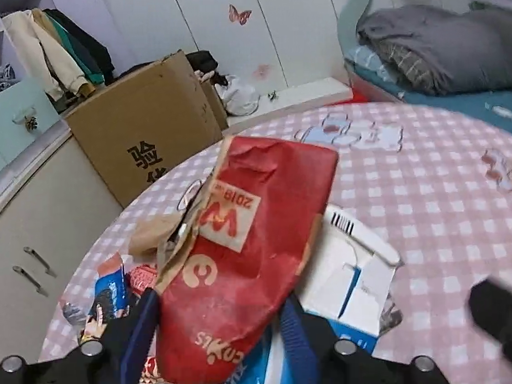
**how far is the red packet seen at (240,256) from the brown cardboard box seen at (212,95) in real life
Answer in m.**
1.233 m.

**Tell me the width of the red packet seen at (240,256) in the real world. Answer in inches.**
2.0 in.

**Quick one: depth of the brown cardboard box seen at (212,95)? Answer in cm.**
119.4 cm.

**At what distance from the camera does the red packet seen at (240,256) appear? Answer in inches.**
4.6 in.

